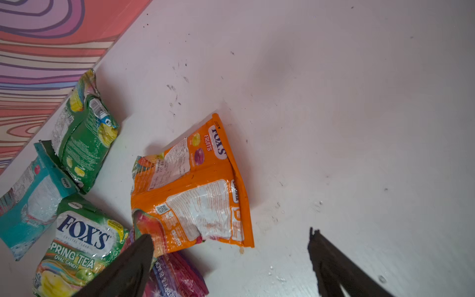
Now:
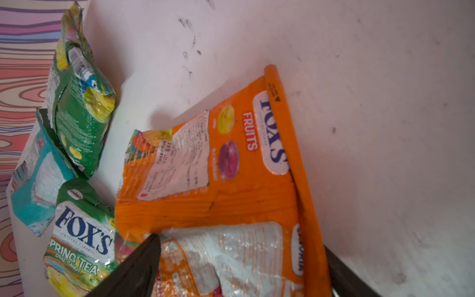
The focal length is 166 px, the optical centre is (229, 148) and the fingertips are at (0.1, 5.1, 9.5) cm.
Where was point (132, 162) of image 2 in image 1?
[140, 173]
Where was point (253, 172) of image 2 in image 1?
[211, 159]
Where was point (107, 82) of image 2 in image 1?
[115, 120]
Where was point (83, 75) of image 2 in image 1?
[100, 115]
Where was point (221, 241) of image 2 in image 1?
[198, 201]
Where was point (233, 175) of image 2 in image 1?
[201, 162]
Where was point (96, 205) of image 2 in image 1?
[94, 211]
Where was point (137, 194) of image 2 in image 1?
[147, 189]
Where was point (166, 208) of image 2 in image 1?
[169, 186]
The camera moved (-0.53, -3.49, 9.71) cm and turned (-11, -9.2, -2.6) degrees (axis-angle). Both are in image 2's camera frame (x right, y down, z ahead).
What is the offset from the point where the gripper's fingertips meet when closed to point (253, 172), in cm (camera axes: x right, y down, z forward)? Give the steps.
Same point in image 1: (211, 159)
Lens distortion: small
Without the rotation = (211, 159) rotated by (11, 9.2, 2.6) degrees = (238, 127)
Parallax in y = 127 − 172 = -45 px
Pixels from centre = 127 − 148 = -21 px
Depth = (focal length × move down − pixels from centre × move ahead) / parallax = (166 × (-3.49) − (-21) × 9.71) / (-45) = (-579.34 − (-203.91)) / (-45) = -375.43 / (-45) = 8.3 cm
Right of the camera = (x − centre x) × depth / focal length = (253 − 229) × 8.3 / 166 = 1.2 cm
Down from the camera = (y − centre y) × depth / focal length = (172 − 148) × 8.3 / 166 = 1.2 cm
From the fingertips = (right, down, depth) − fingertips = (1.2, 1.2, 8.3) − (0.1, 5.1, 9.5) = (1.1, -3.9, -1.2) cm
Is that point where the fingertips would close? no
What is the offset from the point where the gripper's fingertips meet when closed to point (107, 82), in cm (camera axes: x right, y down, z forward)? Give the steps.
Same point in image 1: (115, 120)
Lens distortion: small
Without the rotation = (115, 120) rotated by (11, 9.2, 2.6) degrees = (148, 85)
Parallax in x = 148 − 107 = 41 px
Pixels from centre = 148 − 229 = -81 px
Depth = (focal length × move right − pixels from centre × move ahead) / parallax = (166 × (-0.53) − (-81) × 9.71) / 41 = (-87.98 − (-786.51)) / 41 = 698.53 / 41 = 17.0 cm
Right of the camera ≈ -12.5 cm
Down from the camera ≈ -6.3 cm
From the fingertips = (right, down, depth) − fingertips = (-12.5, -6.3, 17.0) − (0.1, 5.1, 9.5) = (-12.6, -11.4, 7.5) cm
Is that point where the fingertips would close? no
